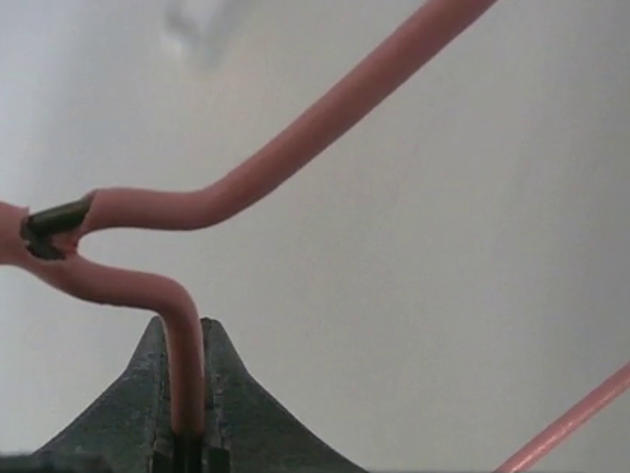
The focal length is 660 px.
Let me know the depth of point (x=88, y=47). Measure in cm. Around 50.0 centimeters.
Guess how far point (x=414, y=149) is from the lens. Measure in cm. Looks like 41.7 centimeters.
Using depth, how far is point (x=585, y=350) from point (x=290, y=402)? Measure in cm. 17.0 centimeters
